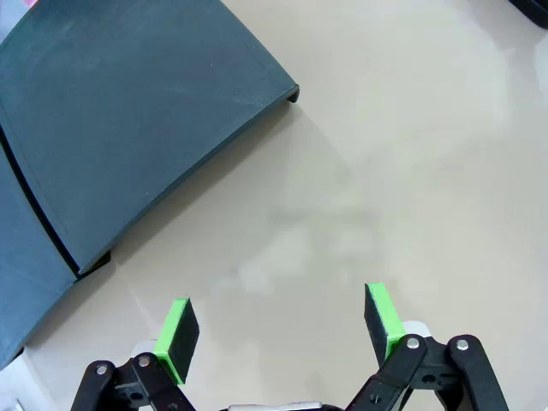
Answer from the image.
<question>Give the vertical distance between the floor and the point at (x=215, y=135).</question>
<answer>0.063 m</answer>
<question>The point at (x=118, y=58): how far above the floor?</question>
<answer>0.087 m</answer>
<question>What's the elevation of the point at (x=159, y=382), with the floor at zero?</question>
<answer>0.164 m</answer>
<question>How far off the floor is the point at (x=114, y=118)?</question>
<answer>0.077 m</answer>
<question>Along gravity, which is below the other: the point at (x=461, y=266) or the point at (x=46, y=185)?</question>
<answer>the point at (x=461, y=266)</answer>
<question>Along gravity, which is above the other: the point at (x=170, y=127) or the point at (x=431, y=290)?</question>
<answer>the point at (x=170, y=127)</answer>
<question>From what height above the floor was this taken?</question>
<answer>0.244 m</answer>
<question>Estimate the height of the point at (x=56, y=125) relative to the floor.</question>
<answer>0.087 m</answer>
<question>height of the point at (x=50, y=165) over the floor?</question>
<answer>0.081 m</answer>
